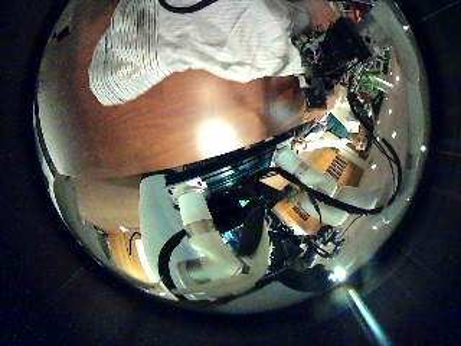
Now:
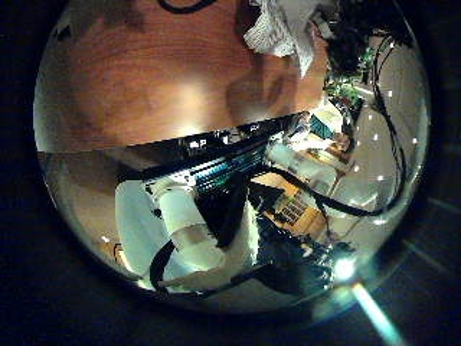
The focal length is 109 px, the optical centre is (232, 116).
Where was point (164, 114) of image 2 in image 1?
[177, 150]
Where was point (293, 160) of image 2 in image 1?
[299, 168]
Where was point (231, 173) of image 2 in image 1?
[240, 176]
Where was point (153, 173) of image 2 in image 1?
[173, 179]
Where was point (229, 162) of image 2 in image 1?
[238, 168]
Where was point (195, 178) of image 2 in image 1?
[207, 182]
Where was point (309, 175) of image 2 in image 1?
[311, 184]
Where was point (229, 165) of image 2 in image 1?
[238, 170]
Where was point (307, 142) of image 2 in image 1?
[323, 140]
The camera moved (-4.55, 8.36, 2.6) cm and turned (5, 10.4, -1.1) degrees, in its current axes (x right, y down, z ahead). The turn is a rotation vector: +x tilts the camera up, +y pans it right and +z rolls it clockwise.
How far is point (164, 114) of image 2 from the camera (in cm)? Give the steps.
Match in image 1: (177, 150)
Lens distortion: too large to triangulate
Depth by eye: about 14.1 cm
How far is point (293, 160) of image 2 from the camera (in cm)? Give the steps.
Match in image 1: (299, 168)
Lens distortion: too large to triangulate
Depth by eye: about 39.3 cm
